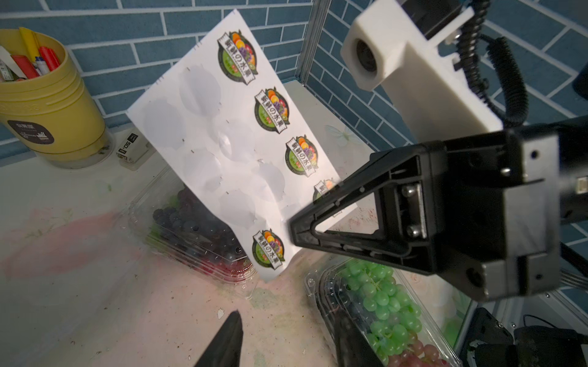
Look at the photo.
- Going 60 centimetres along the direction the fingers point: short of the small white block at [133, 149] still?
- nope
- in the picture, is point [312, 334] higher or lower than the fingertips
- lower
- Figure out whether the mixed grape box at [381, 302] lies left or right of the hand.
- right
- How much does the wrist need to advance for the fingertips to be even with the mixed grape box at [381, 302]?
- around 13.4 centimetres
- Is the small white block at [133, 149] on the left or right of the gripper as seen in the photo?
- left
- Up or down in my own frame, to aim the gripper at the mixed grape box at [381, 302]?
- down
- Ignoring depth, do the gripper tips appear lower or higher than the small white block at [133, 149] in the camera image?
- lower
